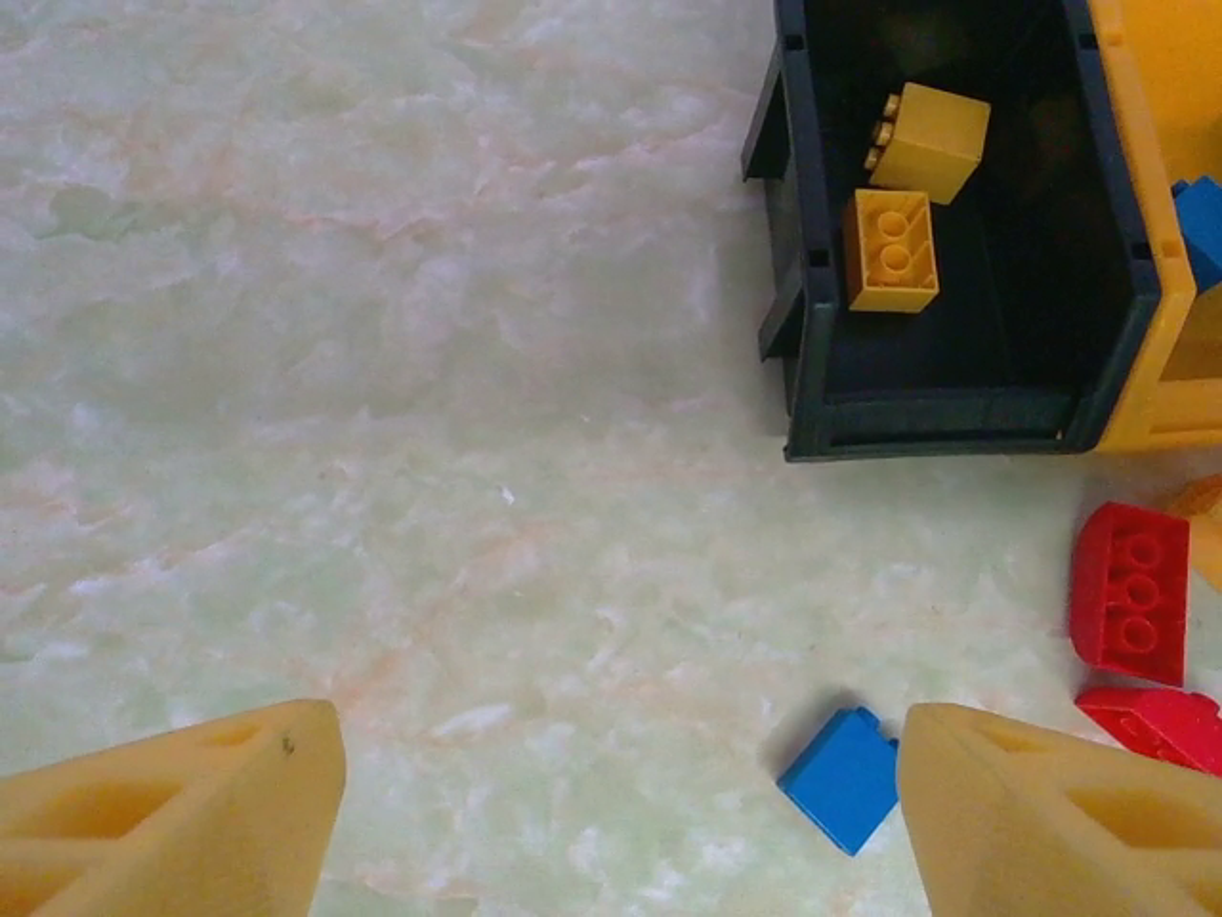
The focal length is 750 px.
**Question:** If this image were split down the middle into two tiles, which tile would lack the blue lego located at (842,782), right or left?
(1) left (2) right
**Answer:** (1)

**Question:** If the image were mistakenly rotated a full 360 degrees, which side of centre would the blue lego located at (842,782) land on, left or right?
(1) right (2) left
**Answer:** (1)

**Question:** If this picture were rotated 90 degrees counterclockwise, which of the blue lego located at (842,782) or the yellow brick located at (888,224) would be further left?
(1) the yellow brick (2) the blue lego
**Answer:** (1)

